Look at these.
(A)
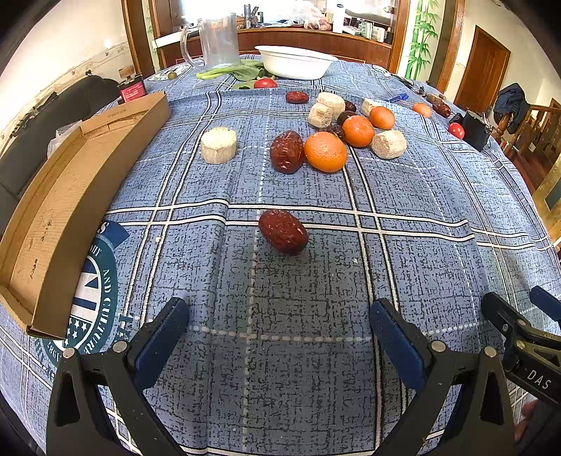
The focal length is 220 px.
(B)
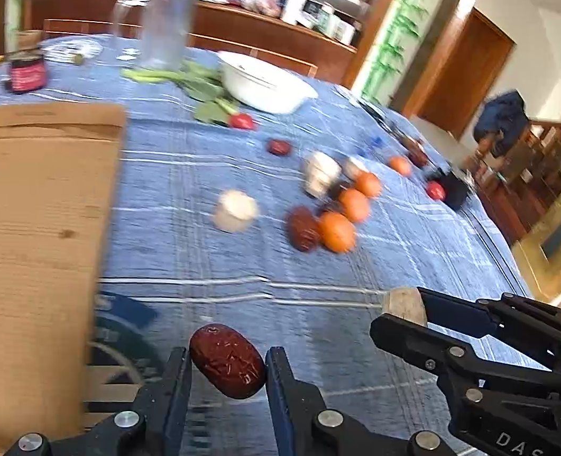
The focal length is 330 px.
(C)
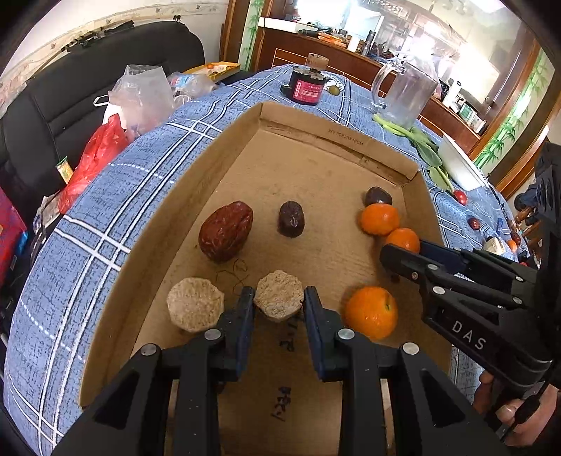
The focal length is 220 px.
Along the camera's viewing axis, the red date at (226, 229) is 0.125 metres out.
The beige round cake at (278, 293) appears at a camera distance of 0.112 metres.
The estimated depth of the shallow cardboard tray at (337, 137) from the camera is 0.217 metres.
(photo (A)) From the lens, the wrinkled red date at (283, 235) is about 0.119 metres away.
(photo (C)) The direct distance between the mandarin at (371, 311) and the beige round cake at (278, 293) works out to 0.055 metres.
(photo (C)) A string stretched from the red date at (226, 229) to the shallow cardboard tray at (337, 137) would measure 0.170 metres.
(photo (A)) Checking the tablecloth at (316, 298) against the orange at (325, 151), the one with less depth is the tablecloth.
